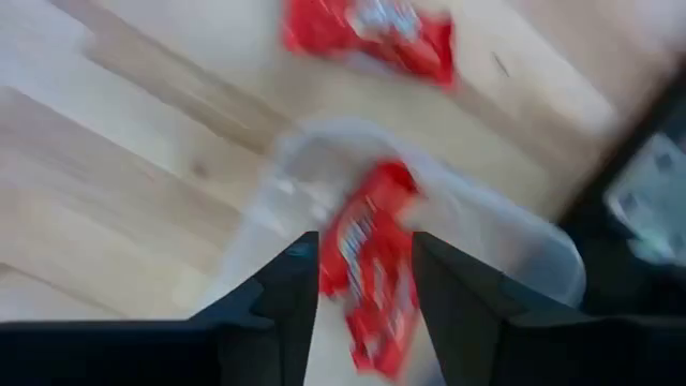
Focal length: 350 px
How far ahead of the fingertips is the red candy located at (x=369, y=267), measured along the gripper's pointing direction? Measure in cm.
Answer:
Roughly 6.8 cm ahead of the tips.
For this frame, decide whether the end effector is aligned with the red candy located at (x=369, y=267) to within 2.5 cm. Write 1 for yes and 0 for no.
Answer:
0
